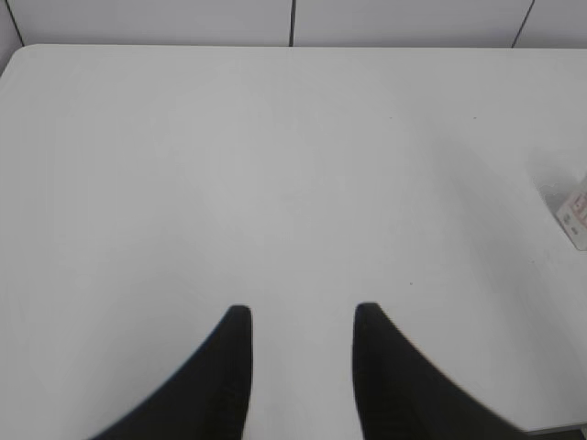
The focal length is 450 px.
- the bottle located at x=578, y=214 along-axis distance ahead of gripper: 31.4 centimetres
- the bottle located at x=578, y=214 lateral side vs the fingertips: right
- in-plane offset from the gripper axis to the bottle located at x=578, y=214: 27.3 centimetres to the right; 9.2 centimetres down
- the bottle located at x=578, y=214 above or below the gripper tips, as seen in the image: above
